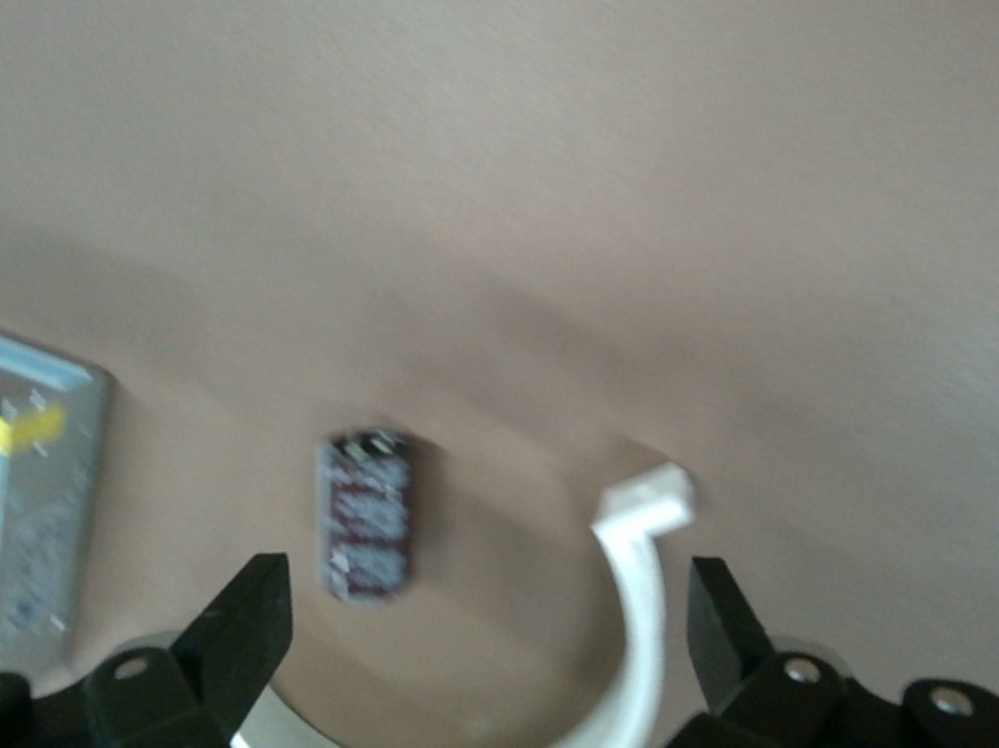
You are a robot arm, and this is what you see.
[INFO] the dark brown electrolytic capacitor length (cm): 5.2
